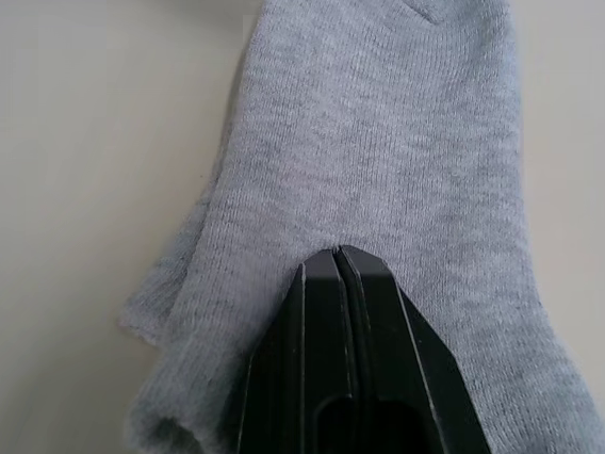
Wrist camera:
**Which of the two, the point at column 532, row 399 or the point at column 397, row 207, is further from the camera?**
point at column 397, row 207

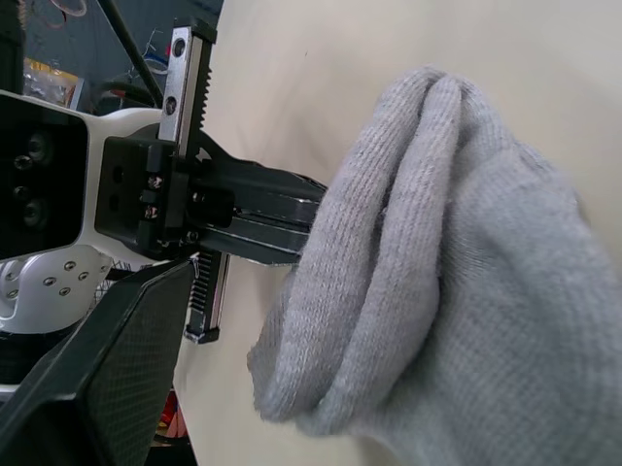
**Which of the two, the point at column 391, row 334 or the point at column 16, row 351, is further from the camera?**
point at column 16, row 351

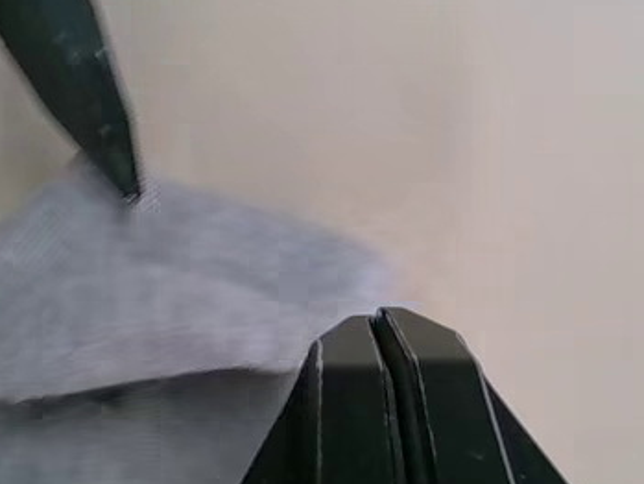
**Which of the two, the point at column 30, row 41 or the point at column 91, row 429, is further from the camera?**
point at column 30, row 41

